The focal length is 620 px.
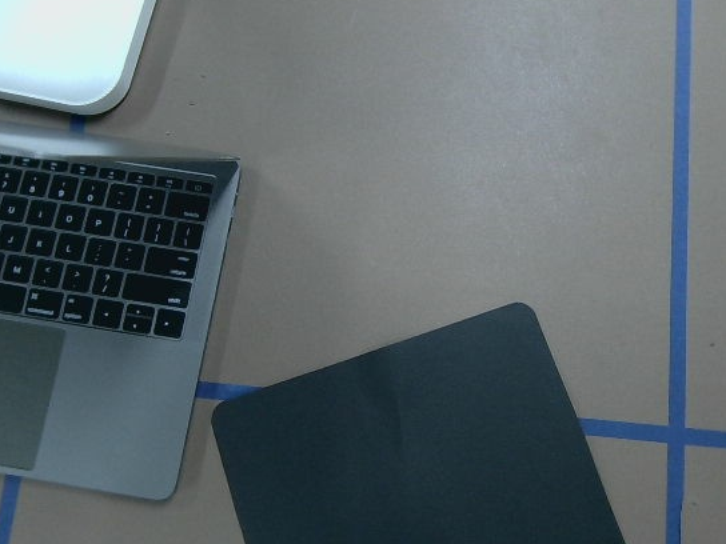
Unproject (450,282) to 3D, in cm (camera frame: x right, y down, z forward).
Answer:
(5.5, 0.6, 38.3)

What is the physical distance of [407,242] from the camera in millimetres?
390

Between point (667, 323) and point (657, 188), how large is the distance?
8.7 centimetres

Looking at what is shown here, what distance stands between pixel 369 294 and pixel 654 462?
197 millimetres

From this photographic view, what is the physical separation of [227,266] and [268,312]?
4.0 cm

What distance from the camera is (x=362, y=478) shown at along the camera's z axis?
1.185 feet

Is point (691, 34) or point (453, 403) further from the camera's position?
point (691, 34)

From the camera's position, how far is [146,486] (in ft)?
1.178

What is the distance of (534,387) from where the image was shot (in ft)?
1.207

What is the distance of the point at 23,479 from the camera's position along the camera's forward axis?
36.9 cm

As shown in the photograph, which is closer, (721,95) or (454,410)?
(454,410)

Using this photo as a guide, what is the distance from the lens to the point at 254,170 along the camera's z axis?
1.323ft

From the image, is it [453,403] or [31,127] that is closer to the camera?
[453,403]

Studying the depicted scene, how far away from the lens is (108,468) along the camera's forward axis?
1.186 ft

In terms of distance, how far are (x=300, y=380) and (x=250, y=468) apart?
0.195 feet

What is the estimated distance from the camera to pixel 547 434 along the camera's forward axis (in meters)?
0.362

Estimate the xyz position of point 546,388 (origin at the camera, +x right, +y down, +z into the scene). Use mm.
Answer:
(111, 71, 367)

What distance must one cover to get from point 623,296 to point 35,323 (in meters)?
0.362

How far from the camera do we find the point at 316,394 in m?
0.372

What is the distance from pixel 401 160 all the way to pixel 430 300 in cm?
9.4

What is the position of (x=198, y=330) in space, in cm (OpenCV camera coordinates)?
(-10.0, 3.5, 37.5)
